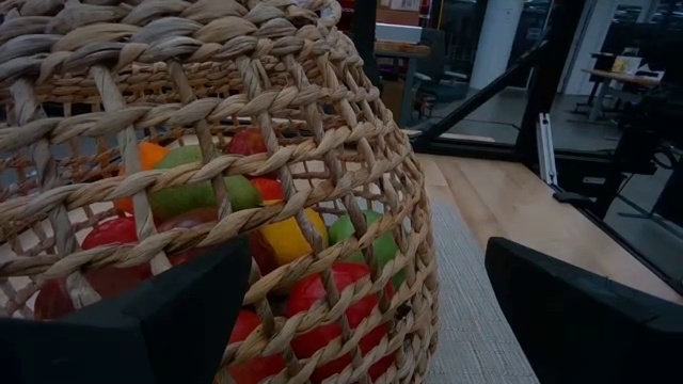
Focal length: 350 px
In the tool frame, the produce at (310,289) is offset from the fingertips by 27 mm to the left, 46 mm down and 46 mm forward.
The green pear at (385,249) lies roughly 86 mm from the fingertips.
